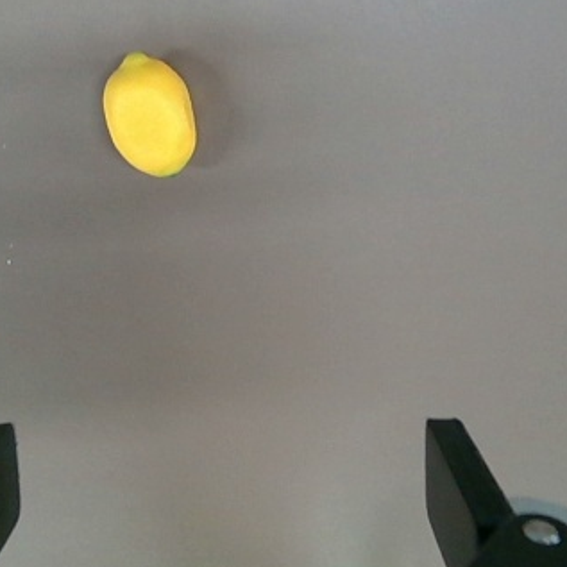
What's the z-distance of the lemon @ (151,117) from the camera? Roughly is fine. Reply in plain English.
Seen from the camera, the lemon @ (151,117) lies at a depth of 48 cm.
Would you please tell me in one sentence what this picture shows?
A yellow lemon lies on a plain grey surface, with the black fingers of a gripper visible at the bottom corners.
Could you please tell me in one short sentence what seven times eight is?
Seven times eight is fifty-six.
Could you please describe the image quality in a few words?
Slightly soft and grainy
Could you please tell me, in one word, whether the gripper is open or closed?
Open
